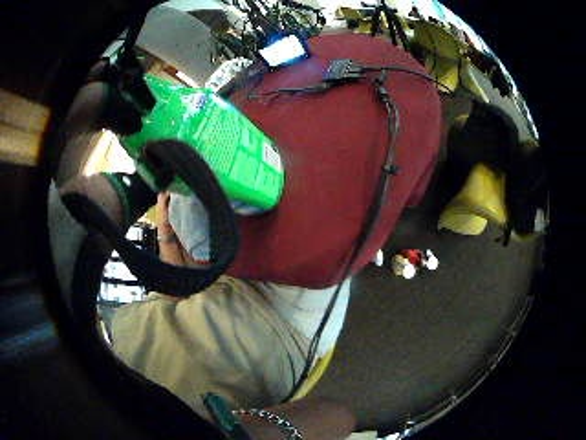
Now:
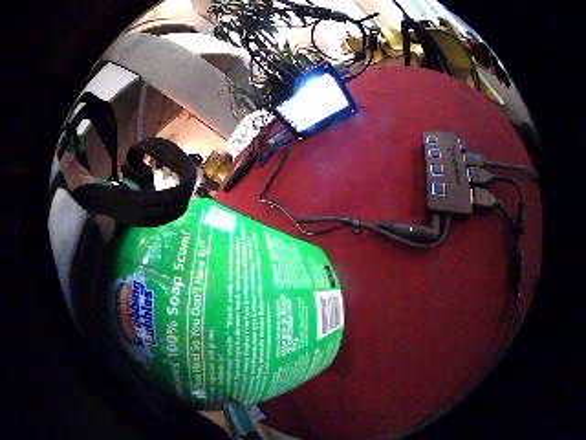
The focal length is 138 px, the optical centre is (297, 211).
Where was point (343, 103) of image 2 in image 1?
[301, 52]
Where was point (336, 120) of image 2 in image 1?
[296, 61]
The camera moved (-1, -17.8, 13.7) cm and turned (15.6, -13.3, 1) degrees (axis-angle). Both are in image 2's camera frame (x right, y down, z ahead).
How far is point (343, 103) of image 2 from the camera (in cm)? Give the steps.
Same point in image 1: (301, 52)
Lens distortion: too large to triangulate
Estimated depth ~ 20.2 cm
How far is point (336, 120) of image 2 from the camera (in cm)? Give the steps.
Same point in image 1: (296, 61)
Lens distortion: too large to triangulate
Estimated depth ~ 23.3 cm
